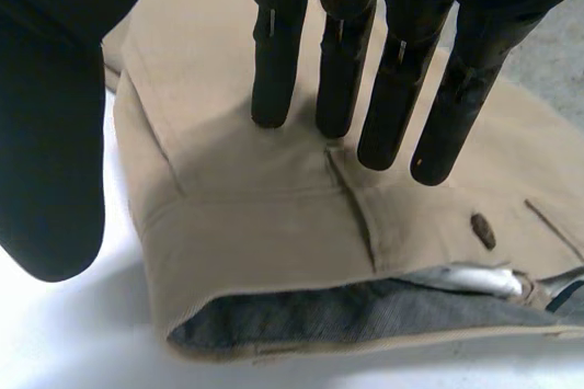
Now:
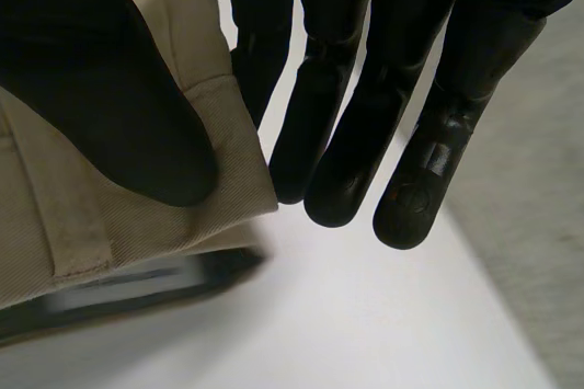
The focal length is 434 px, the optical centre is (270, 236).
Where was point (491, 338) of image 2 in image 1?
out of view
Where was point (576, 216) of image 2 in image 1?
out of view
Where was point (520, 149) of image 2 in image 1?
out of view
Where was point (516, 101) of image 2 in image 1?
out of view
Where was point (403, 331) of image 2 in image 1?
out of view
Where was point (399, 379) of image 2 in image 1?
out of view
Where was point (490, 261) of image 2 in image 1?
out of view
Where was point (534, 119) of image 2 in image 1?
out of view
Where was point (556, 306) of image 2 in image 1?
out of view
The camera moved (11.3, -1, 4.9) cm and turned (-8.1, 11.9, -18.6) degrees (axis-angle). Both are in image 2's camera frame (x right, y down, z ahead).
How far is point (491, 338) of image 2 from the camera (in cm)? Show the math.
Match in image 1: out of view, so can't triangulate
Depth by eye ≈ 53.4 cm
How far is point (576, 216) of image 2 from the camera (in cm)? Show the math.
Match in image 1: out of view, so can't triangulate
Depth by eye ≈ 52.0 cm
